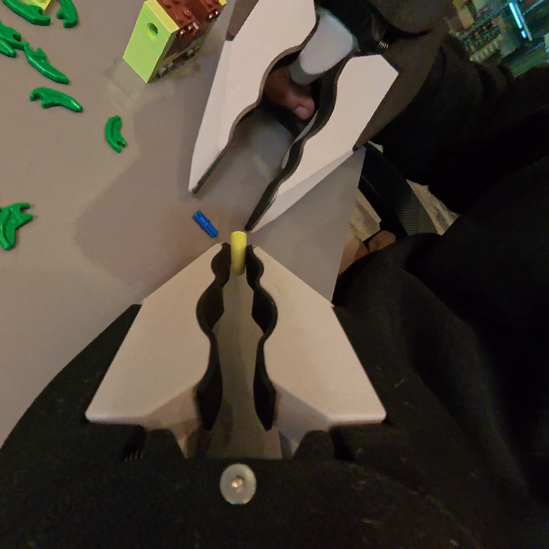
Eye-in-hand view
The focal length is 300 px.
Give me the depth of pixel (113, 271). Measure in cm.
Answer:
12.2cm.
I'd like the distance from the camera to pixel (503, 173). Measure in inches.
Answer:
12.9in.
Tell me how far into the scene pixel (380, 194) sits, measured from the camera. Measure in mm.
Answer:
387mm.
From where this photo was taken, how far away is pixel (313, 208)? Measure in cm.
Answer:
24.0cm.
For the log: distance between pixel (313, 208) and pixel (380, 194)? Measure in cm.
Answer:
18.2cm.
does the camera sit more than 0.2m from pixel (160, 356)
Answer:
Nope.
